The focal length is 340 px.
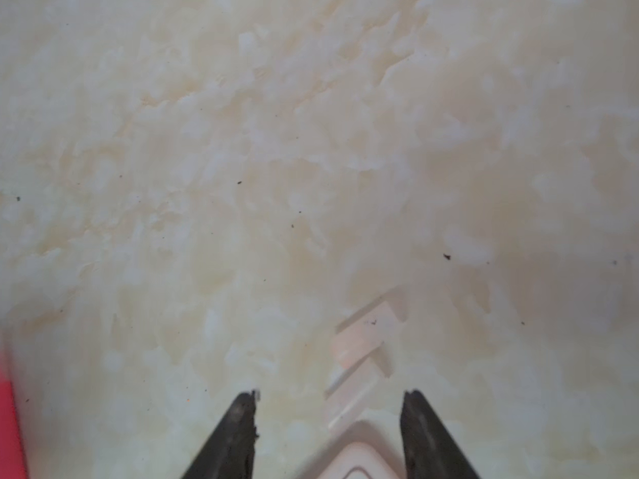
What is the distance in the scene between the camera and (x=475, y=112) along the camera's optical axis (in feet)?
0.59

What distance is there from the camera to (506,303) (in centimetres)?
16.5

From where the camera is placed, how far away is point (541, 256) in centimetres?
16.2

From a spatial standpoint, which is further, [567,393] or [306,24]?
[306,24]

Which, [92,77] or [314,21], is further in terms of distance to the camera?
[92,77]

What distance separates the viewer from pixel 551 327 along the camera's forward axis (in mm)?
158

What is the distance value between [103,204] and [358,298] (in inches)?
7.72

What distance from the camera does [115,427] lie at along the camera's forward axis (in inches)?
8.84

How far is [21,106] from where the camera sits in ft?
0.96

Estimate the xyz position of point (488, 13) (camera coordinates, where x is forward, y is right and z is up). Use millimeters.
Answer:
(182, 95, 119)

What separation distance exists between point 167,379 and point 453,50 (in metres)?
0.25

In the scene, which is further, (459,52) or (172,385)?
(172,385)

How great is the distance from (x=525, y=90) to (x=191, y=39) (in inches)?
8.81

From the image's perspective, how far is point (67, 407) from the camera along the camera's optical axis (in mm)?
238

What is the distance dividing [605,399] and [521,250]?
0.07 metres

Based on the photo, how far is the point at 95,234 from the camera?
0.819ft

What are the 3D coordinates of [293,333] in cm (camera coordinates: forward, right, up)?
(19.6, -1.4, -4.9)
